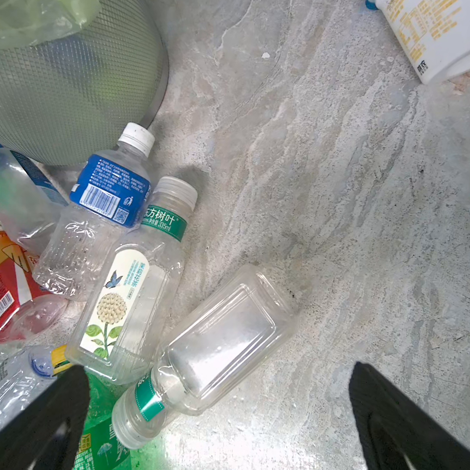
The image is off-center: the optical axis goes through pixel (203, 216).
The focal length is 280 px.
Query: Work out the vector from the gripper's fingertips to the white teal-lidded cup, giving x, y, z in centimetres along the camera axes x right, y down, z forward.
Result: (17.4, -19.8, 12.1)
